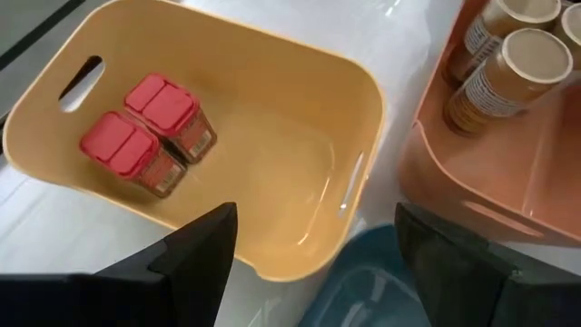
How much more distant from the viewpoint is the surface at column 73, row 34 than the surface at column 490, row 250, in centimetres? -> 18.8 centimetres
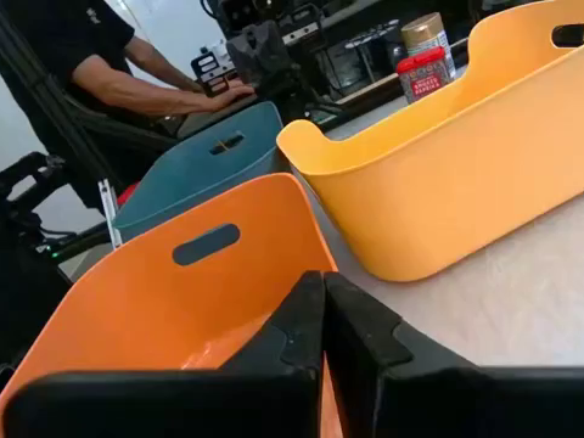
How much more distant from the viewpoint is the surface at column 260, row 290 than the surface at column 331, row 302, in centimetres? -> 24.3 centimetres
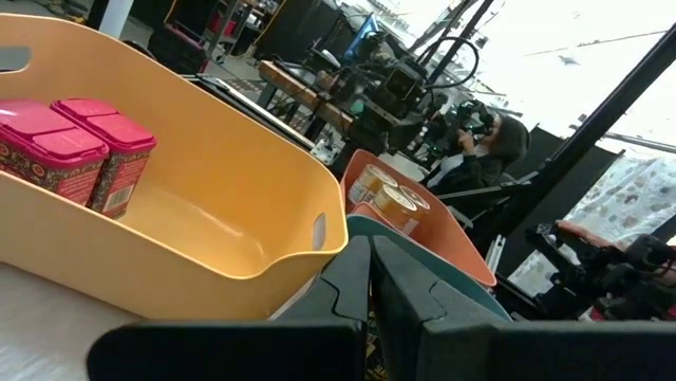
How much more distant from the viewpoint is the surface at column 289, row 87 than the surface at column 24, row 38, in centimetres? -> 173.5 centimetres
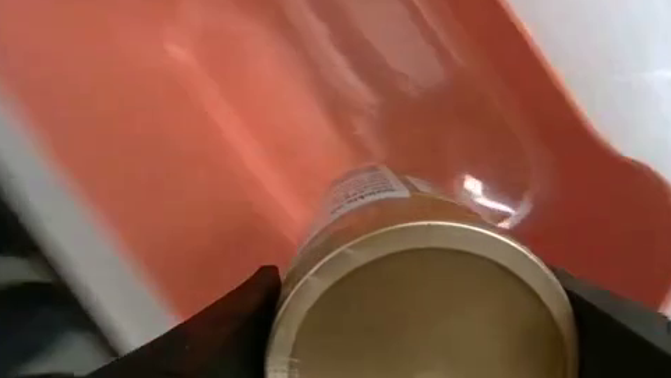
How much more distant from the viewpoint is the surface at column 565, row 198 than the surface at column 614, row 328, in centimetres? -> 15.8 centimetres
